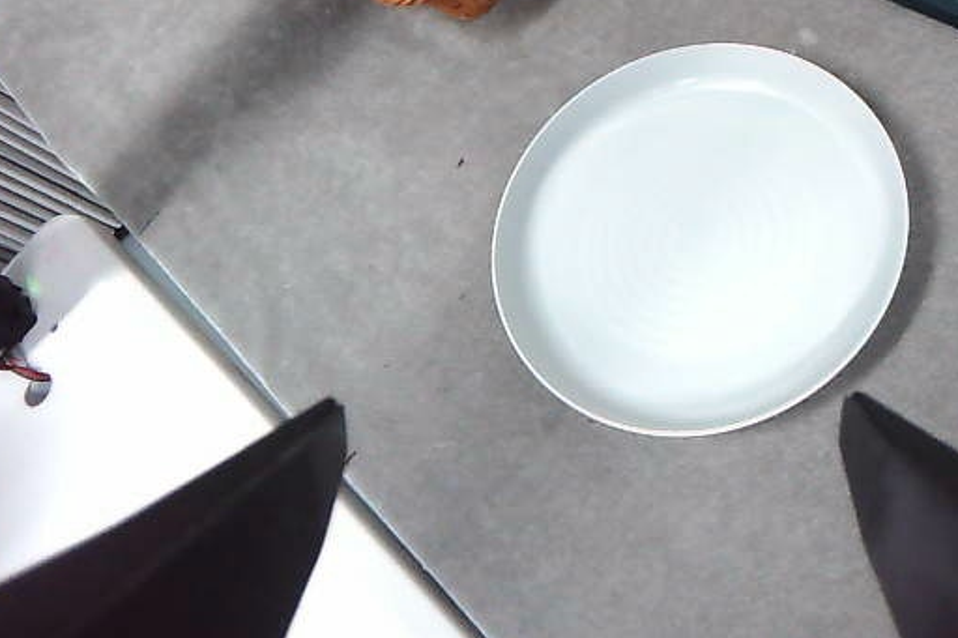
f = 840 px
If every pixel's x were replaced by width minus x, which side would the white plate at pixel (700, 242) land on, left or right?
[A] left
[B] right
[A]
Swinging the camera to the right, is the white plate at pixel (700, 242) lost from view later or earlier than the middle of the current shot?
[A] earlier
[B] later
[B]
